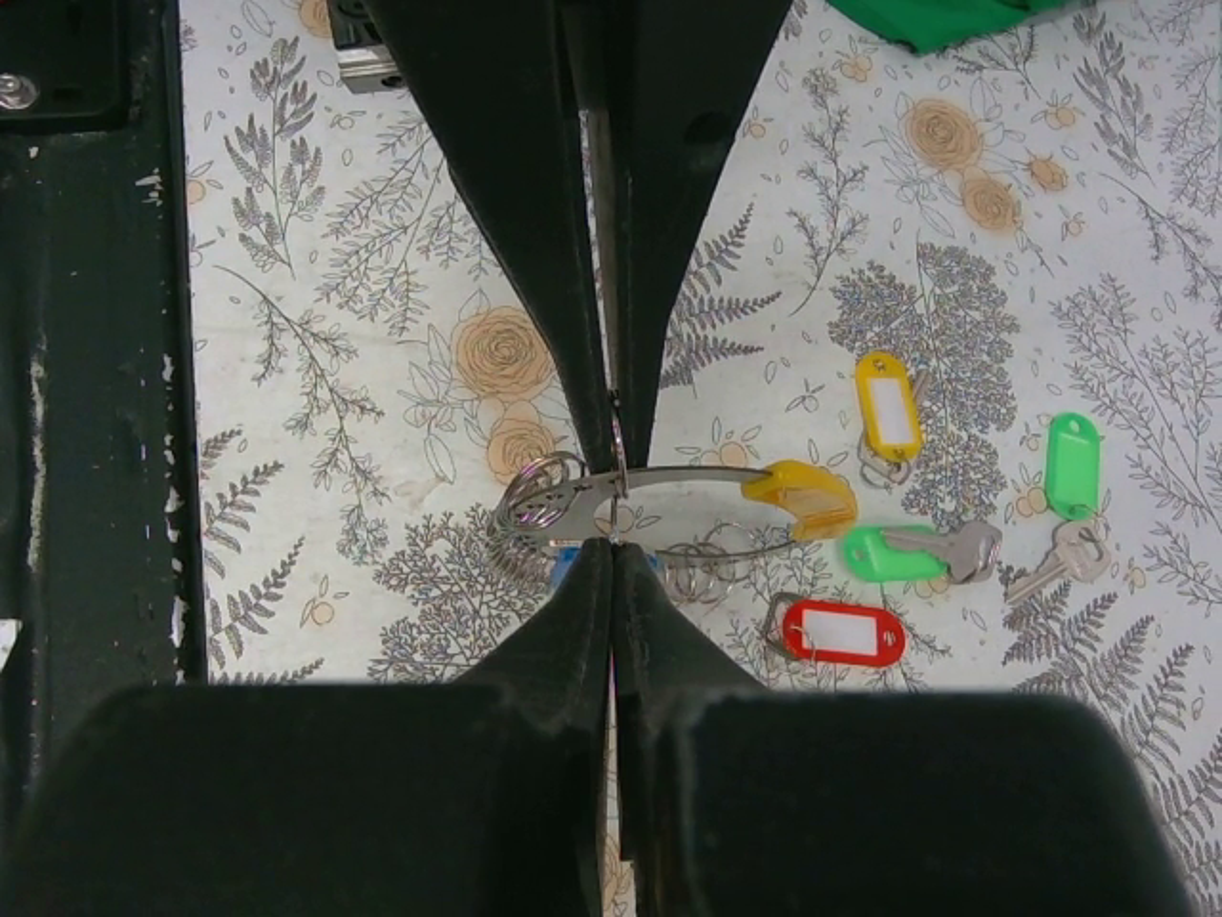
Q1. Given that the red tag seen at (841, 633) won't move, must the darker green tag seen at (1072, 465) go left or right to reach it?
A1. Left.

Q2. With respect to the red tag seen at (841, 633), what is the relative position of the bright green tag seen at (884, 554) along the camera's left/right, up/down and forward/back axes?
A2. Right 18 mm, up 29 mm, forward 4 mm.

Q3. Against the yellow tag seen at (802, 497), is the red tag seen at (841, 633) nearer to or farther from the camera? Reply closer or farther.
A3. Farther.

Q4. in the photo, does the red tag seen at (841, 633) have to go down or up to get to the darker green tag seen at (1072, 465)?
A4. Up.

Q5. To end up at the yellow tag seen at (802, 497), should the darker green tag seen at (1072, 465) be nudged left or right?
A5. Left.

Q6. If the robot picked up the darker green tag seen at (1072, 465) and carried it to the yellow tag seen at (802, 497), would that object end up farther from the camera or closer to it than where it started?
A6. Closer.

